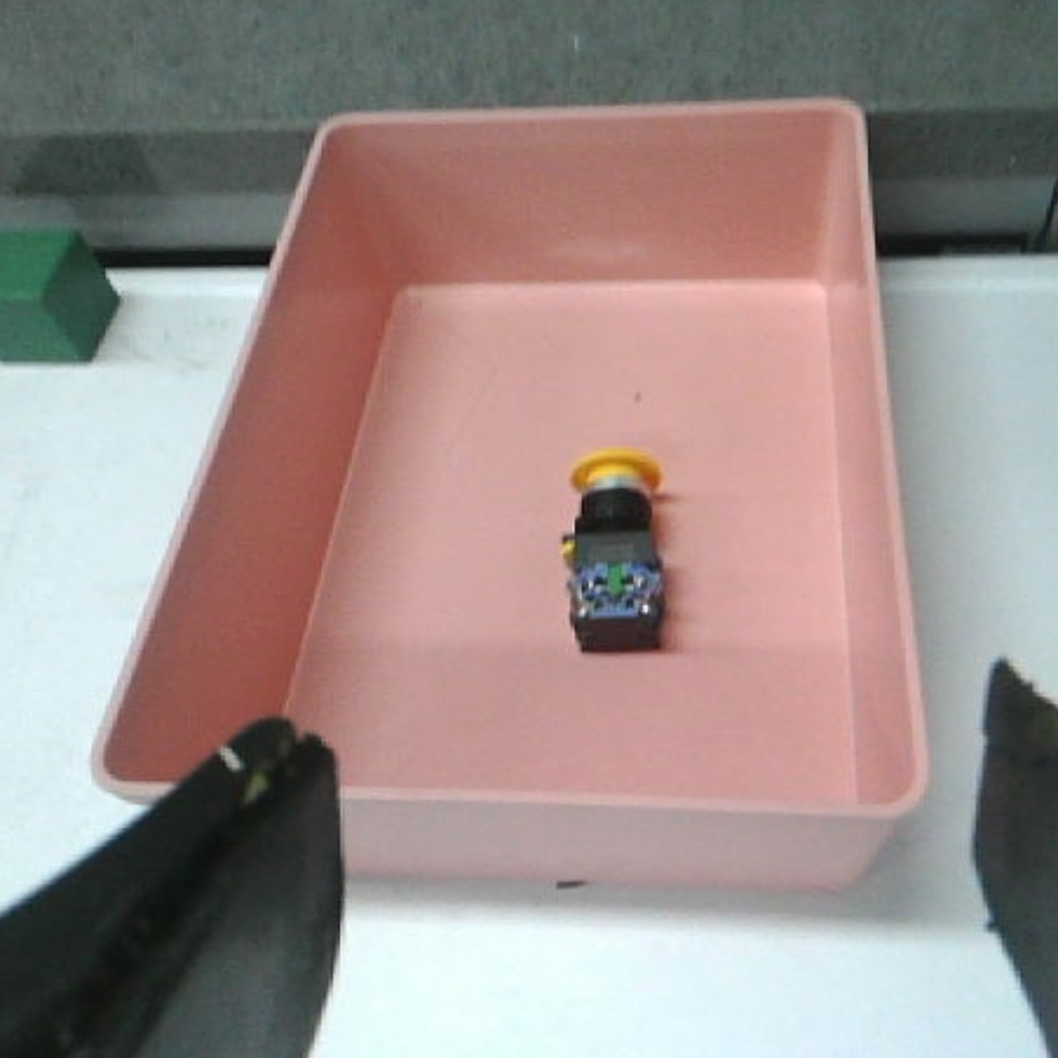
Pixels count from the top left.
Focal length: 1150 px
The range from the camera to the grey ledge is 55.4 centimeters.
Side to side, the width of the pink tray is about 23.8 centimeters.
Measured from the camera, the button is 44.5 centimeters away.
